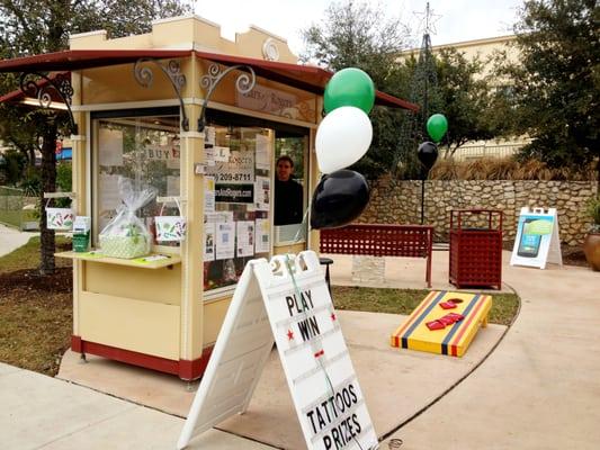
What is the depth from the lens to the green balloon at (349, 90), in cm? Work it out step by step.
Edges: (324, 90), (375, 90)
Actual span parallel to the image plane: about 30.9 cm
Span in pixels = 375 - 324 = 51 px
Focal length: about 550 px
Depth = focal length * actual span / span in pixels = 550 * 30.9 / 51 = 333.2 cm
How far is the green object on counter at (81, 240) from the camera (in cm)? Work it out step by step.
Edges: (80, 233), (80, 252)
Actual span parallel to the image plane: about 15.6 cm
Span in pixels = 252 - 233 = 19 px
Depth = focal length * actual span / span in pixels = 550 * 15.6 / 19 = 451.6 cm
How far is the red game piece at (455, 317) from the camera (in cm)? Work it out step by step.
Edges: (444, 316), (463, 319)
Actual span parallel to the image plane: about 18.8 cm
Span in pixels = sqrt((463 - 444)^2 + (319 - 316)^2) = 19 px
Depth = focal length * actual span / span in pixels = 550 * 18.8 / 19 = 544.2 cm
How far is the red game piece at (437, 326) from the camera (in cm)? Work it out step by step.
Edges: (426, 326), (444, 324)
Actual span parallel to the image plane: about 17.9 cm
Span in pixels = sqrt((444 - 426)^2 + (326 - 324)^2) = 18 px
Depth = focal length * actual span / span in pixels = 550 * 17.9 / 18 = 546.9 cm
